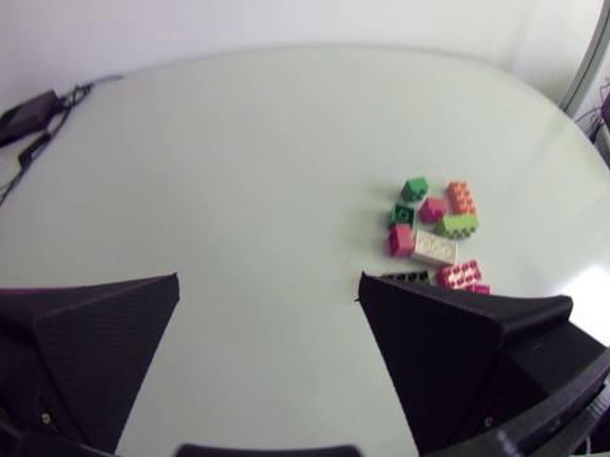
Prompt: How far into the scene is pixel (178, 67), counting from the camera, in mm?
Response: 578

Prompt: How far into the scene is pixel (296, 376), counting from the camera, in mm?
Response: 291

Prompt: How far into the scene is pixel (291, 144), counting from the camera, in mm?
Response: 454

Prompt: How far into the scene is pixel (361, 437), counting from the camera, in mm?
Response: 256

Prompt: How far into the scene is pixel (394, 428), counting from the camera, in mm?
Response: 261

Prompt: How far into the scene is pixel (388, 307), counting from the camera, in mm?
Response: 94

